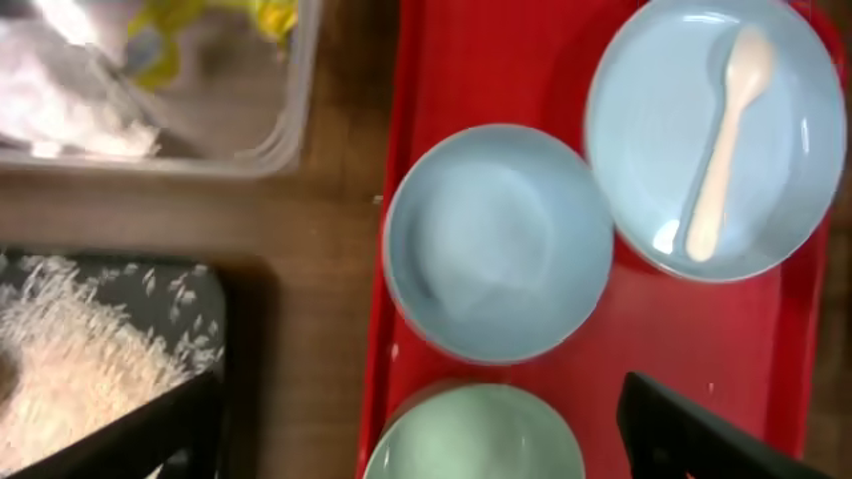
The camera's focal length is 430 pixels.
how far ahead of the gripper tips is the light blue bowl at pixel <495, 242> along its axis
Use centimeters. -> approx. 16.6 cm
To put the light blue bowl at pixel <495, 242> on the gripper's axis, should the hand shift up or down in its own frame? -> down
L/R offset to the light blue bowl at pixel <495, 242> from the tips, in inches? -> right by 1.7 in
